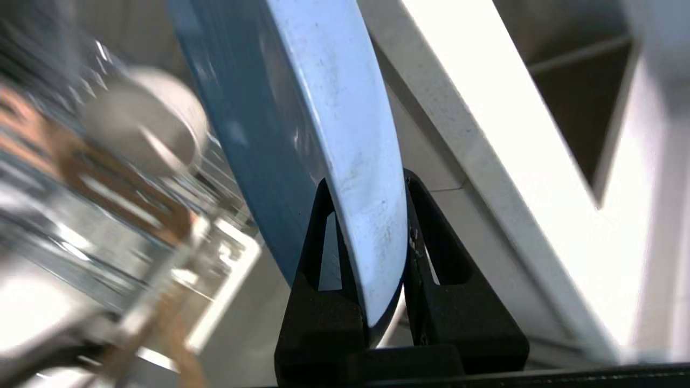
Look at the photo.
<question>Between the spot at (421, 111) and the spot at (52, 317), which is at greater depth?</question>
<answer>the spot at (52, 317)</answer>
<question>Does the spot at (486, 246) appear deeper in the image than the spot at (183, 120)? Yes or no?</question>
<answer>yes</answer>
<question>I'd like to know the distance between the spot at (52, 317) and the spot at (139, 97).</question>
<answer>69.2 centimeters</answer>
<question>Find the depth of the spot at (139, 97).</question>
<answer>36.3 centimeters</answer>
<question>Quick check: how far is the spot at (486, 246) from the spot at (183, 120)?</question>
<answer>36.6 centimeters</answer>
<question>Are the camera and the spot at (496, 207) separated by more than 20 centimeters? Yes or no?</question>
<answer>yes</answer>
<question>Could you tell me how far apart the spot at (421, 111) and the spot at (495, 217) really are?</question>
<answer>14.5 centimeters</answer>
